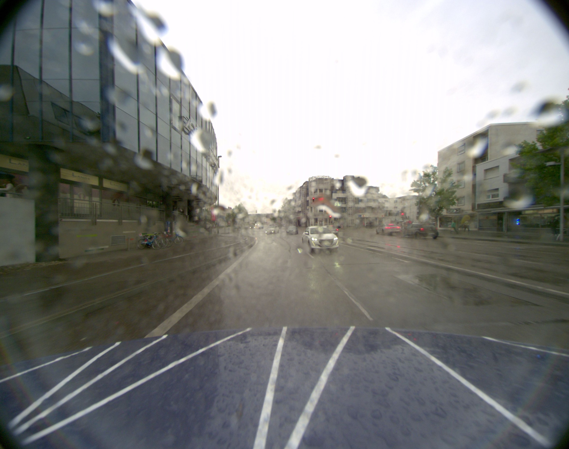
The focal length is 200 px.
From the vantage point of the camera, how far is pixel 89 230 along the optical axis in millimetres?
10579

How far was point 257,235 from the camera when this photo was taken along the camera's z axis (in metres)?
34.0

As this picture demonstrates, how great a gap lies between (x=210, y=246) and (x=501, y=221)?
36.5m

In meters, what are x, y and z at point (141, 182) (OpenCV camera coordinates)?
(-10.94, -3.38, 15.12)

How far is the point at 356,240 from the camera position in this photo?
70.3 ft

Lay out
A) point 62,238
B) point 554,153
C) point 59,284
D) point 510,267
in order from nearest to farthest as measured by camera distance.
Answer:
1. point 59,284
2. point 510,267
3. point 62,238
4. point 554,153

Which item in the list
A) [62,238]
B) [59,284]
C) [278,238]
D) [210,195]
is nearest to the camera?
[59,284]

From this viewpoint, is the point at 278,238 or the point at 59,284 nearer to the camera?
the point at 59,284

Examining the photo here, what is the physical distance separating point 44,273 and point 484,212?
39.6 metres

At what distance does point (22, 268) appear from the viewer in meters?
7.66

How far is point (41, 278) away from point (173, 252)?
5802 millimetres

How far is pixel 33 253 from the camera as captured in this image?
8.28 m

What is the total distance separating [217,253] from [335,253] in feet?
22.8

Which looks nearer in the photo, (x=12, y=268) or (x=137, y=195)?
(x=12, y=268)

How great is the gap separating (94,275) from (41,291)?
1.72 metres

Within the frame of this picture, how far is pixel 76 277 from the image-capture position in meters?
6.77

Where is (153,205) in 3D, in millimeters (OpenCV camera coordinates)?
(-13096, -2091, 19829)

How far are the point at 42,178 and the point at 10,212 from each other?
5.67 ft

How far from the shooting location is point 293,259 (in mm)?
9920

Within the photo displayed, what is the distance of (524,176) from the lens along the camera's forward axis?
14971mm

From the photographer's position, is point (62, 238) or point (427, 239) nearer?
point (62, 238)

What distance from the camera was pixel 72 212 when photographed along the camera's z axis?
31.9 ft

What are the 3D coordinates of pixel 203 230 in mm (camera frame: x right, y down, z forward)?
(-10453, 440, 25563)
